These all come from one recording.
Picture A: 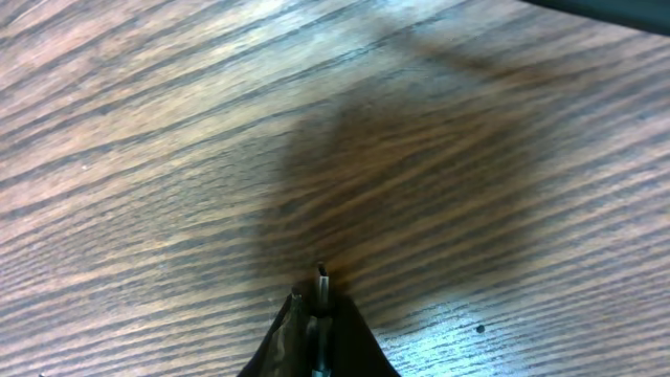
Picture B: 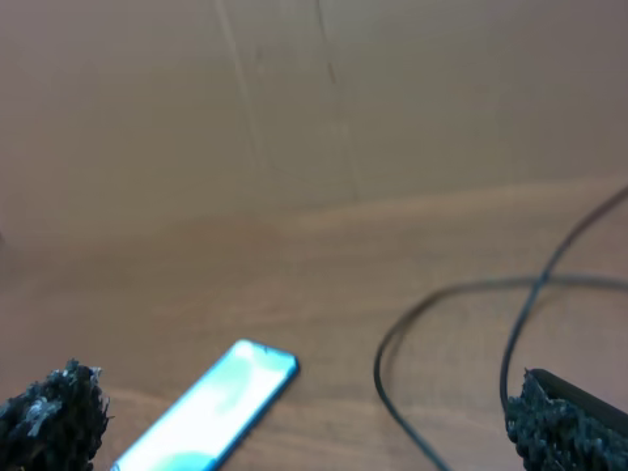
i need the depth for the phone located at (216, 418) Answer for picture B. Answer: Roughly 12.9 inches.
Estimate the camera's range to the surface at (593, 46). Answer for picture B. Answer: About 18.8 inches.
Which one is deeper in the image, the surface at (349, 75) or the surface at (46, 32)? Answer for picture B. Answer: I'd go with the surface at (46, 32).
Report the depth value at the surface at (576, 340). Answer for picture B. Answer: It's 12.6 inches away.
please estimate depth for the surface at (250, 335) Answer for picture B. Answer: 16.7 inches or so.
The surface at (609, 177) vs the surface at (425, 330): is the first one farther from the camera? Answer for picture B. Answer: yes
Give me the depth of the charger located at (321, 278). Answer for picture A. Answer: Estimated at 3.8 inches.
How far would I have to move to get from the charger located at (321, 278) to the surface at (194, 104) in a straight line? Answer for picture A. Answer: They're about 2.3 inches apart.
